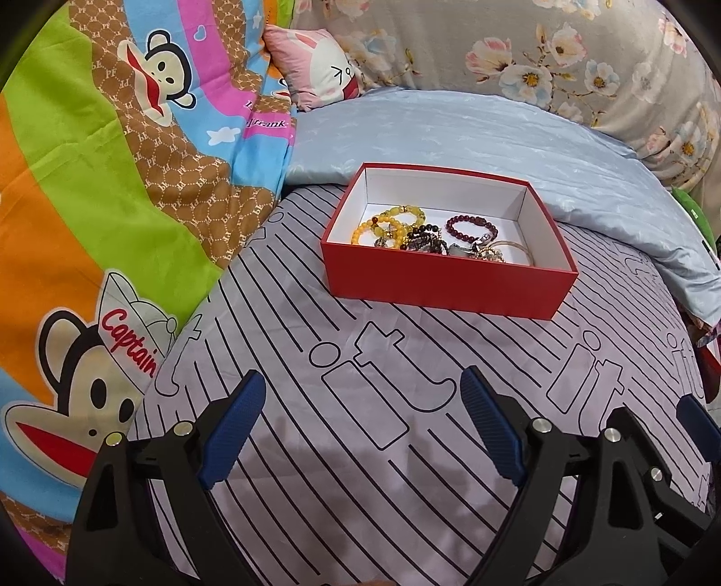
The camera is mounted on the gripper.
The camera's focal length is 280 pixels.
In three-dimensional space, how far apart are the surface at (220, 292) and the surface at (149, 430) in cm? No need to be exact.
17cm
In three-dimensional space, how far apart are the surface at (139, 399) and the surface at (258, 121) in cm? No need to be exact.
56cm
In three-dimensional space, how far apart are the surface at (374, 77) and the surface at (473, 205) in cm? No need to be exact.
92cm
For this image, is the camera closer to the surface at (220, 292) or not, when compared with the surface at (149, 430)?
No
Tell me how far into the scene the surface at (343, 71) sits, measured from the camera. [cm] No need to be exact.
74cm
